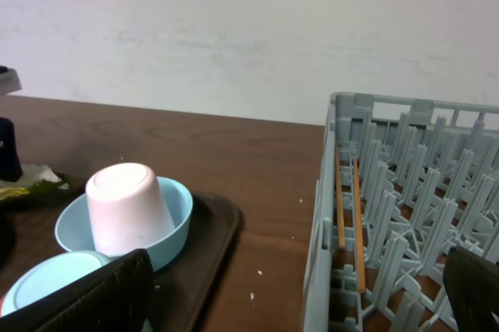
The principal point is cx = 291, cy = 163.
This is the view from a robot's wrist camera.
How far is the white cup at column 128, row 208 from the fingertips along the camera's axes (x right, y down, z forward)? Express x, y, z in cm as the signed offset from the fingertips to it.
Answer:
(-13.5, 0.2, 15.4)
